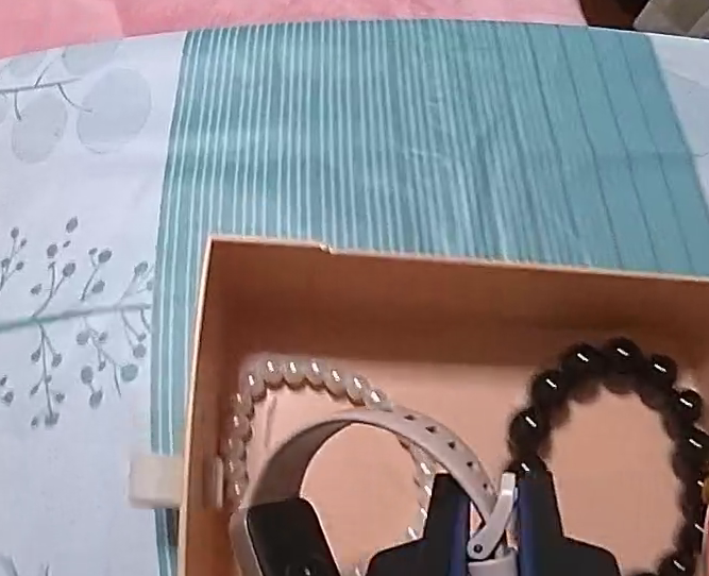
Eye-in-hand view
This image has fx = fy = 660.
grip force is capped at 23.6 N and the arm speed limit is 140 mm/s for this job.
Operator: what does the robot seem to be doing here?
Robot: it seems to be picking up or placing a light-strapped watch in a box with beaded bracelets.
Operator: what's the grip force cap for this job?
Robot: 23.6 N
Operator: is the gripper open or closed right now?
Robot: looks mostly closed
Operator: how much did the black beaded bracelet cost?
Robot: i can't tell the price of the bracelet from the photo.
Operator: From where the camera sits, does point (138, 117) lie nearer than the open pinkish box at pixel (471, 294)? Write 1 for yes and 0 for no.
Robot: 0
